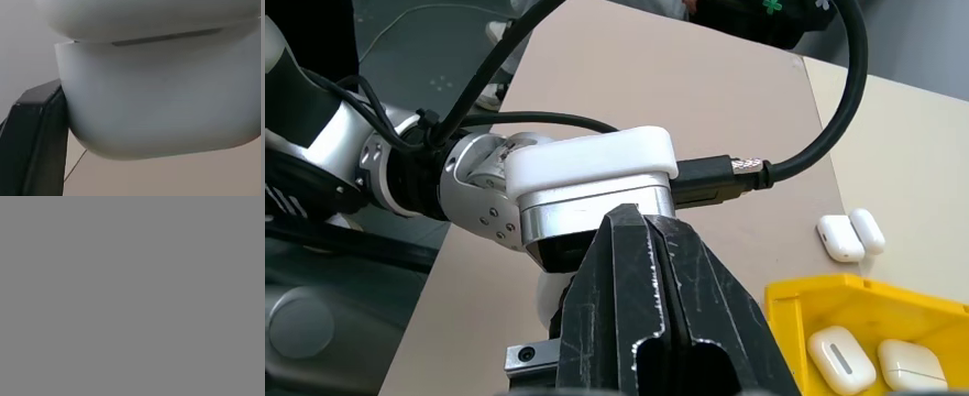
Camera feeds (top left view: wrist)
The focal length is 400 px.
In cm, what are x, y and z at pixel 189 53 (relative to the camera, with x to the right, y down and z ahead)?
(1.2, -0.9, 8.2)

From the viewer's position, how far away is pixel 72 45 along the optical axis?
0.272 feet

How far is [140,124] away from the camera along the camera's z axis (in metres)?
0.086

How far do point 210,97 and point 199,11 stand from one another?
0.065 feet

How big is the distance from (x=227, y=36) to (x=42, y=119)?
0.133ft

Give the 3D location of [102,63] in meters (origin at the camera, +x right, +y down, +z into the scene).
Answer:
(-0.006, -0.007, 0.083)

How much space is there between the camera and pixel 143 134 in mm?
87

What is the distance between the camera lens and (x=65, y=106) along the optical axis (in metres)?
0.090

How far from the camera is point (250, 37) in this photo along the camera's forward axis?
0.081m

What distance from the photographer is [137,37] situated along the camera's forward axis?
0.079 meters

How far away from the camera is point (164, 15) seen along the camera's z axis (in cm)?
7.3

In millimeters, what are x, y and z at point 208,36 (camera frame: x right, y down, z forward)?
(16, -13, 82)

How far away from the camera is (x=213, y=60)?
83 mm

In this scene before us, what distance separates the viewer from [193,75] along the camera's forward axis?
0.084 m

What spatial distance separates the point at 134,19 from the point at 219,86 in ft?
0.079
